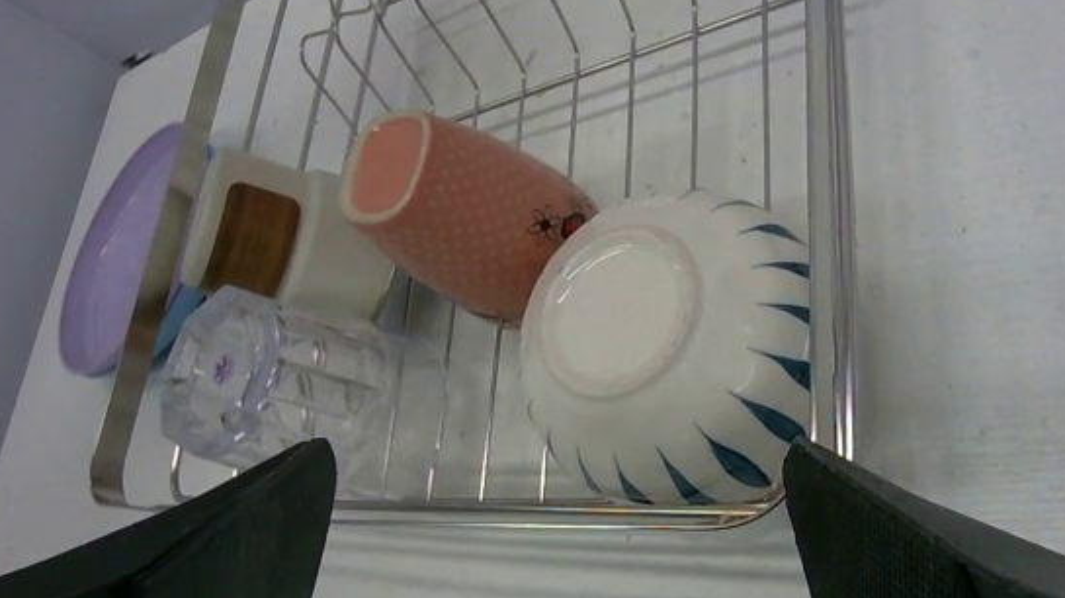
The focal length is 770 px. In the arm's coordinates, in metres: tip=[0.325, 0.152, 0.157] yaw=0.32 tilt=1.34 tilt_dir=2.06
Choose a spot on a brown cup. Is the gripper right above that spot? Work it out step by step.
Brown cup: pixel (266, 247)
Where the gripper would land: (752, 517)
Offset right in the picture: about -0.181 m
Offset up in the picture: about 0.124 m
Picture right, in the arm's axes = (cos(yaw), sin(yaw)) = (cos(0.32), sin(0.32)) = (0.949, 0.315)
Picture up, in the arm's axes = (-sin(yaw), cos(yaw)) = (-0.315, 0.949)
Move = offset right * picture right + offset up * picture up = -0.181 * (0.949, 0.315) + 0.124 * (-0.315, 0.949) = (-0.211, 0.061) m
Goal = tip + move = (0.325, 0.152) + (-0.211, 0.061) = (0.114, 0.213) m
Distance to move = sqrt((-0.211)^2 + 0.061^2) = 0.220 m
Lined up (within 0.02 m)? 0.220 >= 0.02, so no
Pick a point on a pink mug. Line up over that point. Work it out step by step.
Pink mug: pixel (466, 215)
Where the gripper would land: (752, 517)
Offset right in the picture: about -0.069 m
Offset up in the picture: about 0.101 m
Picture right, in the arm's axes = (cos(yaw), sin(yaw)) = (cos(0.32), sin(0.32)) = (0.949, 0.315)
Picture up, in the arm's axes = (-sin(yaw), cos(yaw)) = (-0.315, 0.949)
Move = offset right * picture right + offset up * picture up = -0.069 * (0.949, 0.315) + 0.101 * (-0.315, 0.949) = (-0.097, 0.074) m
Goal = tip + move = (0.325, 0.152) + (-0.097, 0.074) = (0.228, 0.226) m
Distance to move = sqrt((-0.097)^2 + 0.074^2) = 0.122 m
Lined up to begin with (within 0.02 m)? 0.122 >= 0.02, so no
